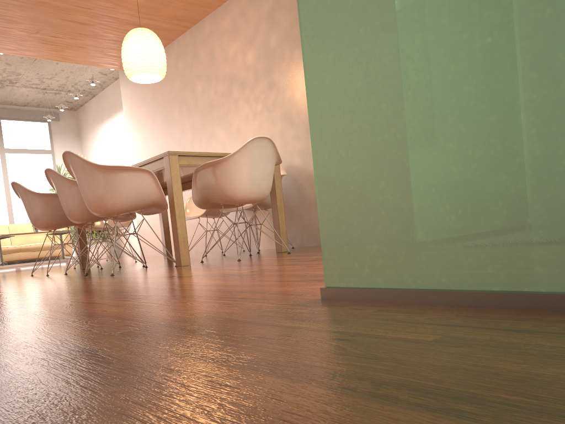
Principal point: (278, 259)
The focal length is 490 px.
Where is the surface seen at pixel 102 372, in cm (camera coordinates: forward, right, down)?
(68, -25, 16)

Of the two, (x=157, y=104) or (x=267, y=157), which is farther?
(x=157, y=104)

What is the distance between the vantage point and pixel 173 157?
11.2 feet

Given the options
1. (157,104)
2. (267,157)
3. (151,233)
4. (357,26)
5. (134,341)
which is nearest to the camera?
(134,341)

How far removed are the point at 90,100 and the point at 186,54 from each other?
5.20m

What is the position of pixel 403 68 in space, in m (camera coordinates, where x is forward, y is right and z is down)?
(0.94, 0.24, -0.37)

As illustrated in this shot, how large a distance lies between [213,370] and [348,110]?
67cm

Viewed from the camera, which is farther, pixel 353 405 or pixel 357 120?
pixel 357 120

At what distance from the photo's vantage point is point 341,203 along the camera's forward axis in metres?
1.10

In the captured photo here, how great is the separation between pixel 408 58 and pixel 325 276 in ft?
1.65

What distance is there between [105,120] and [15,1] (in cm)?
506

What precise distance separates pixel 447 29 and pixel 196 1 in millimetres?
5262

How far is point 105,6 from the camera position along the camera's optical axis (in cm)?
528

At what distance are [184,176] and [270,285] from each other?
3272 millimetres

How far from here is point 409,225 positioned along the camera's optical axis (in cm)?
97

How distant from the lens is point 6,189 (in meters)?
10.1

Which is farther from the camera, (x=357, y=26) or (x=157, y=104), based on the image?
(x=157, y=104)

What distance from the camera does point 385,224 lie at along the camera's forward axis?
1014 mm

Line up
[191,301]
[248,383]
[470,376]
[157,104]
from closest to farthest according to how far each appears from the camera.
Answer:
1. [470,376]
2. [248,383]
3. [191,301]
4. [157,104]

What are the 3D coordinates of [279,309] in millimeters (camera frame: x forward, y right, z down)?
(1069, 1, 111)

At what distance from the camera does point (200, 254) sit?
6.11 meters

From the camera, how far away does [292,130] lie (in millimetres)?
4899

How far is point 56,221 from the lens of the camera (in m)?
4.37
